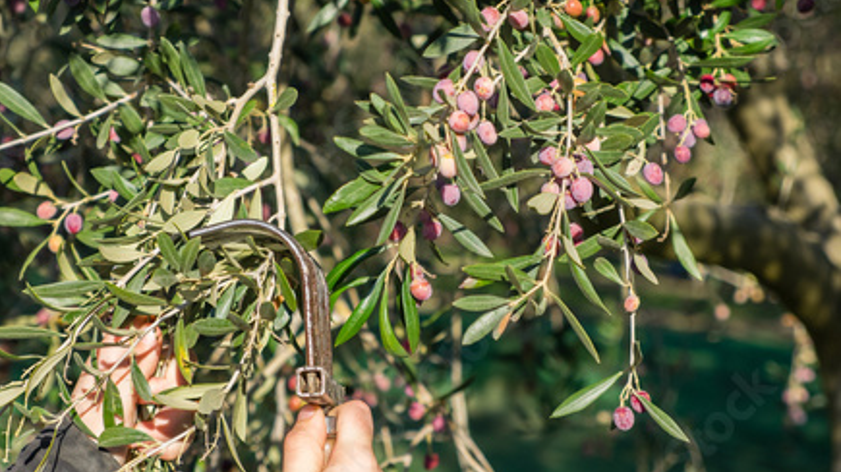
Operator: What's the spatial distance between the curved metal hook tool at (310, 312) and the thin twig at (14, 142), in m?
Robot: 0.292 m.
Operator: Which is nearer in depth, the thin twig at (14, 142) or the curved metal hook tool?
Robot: The curved metal hook tool.
